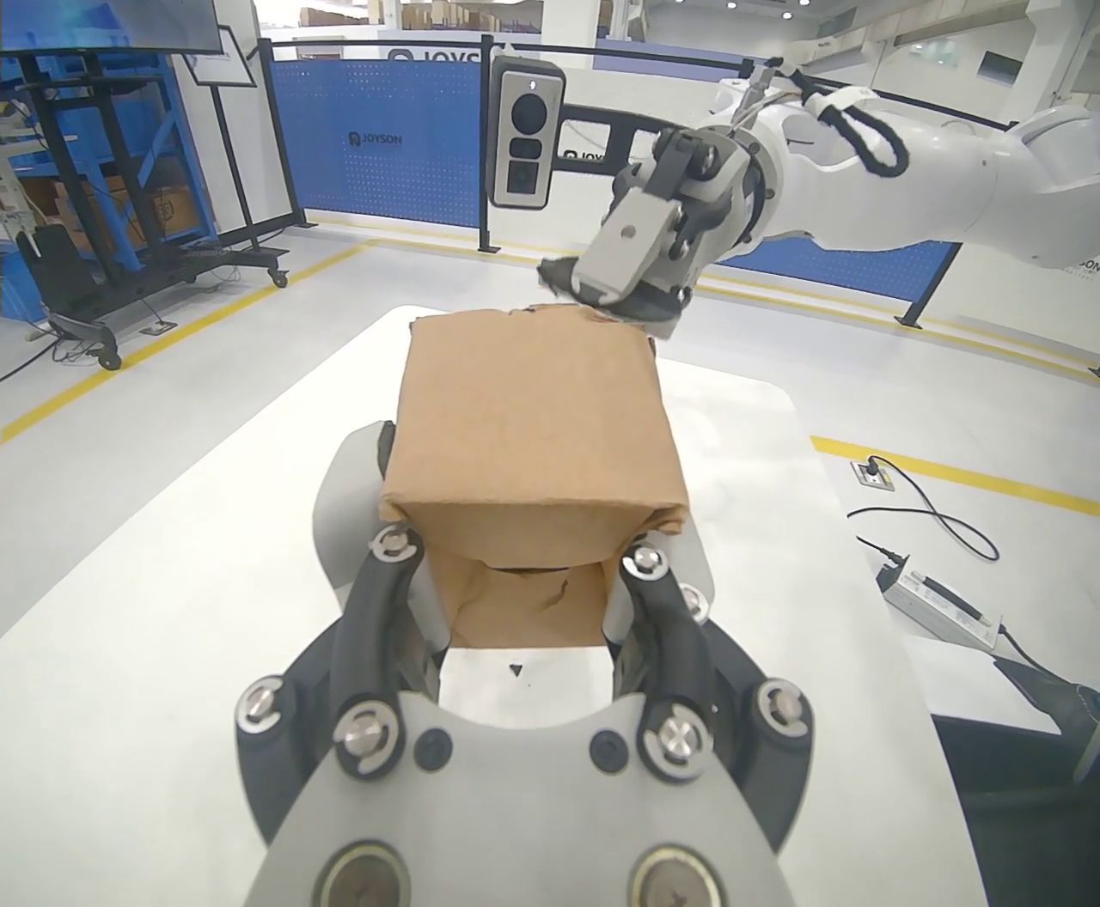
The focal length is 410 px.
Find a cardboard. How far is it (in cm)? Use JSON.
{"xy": [533, 454], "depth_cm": 9.5}
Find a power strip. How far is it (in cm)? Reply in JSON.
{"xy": [911, 590], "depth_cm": 96.9}
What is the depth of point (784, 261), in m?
2.592
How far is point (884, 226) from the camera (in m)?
0.258
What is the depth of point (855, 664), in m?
0.278
